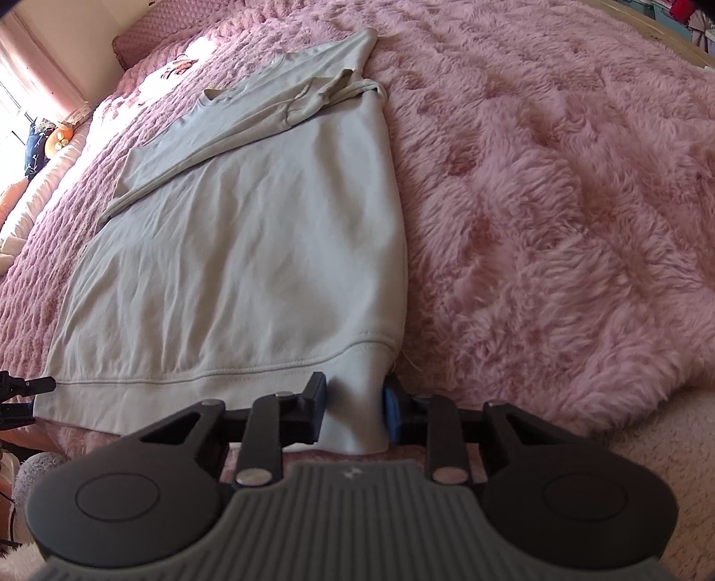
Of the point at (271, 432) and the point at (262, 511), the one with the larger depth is the point at (271, 432).
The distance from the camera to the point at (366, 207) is 20.7 cm.
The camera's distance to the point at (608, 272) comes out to 12.1 cm.
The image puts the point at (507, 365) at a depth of 13.0 cm.
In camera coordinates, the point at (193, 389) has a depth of 20.4 cm.
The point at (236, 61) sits 71.5 cm from the camera.
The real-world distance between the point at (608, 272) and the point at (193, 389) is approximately 25.1 cm.
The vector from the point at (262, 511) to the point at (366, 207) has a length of 18.8 cm.
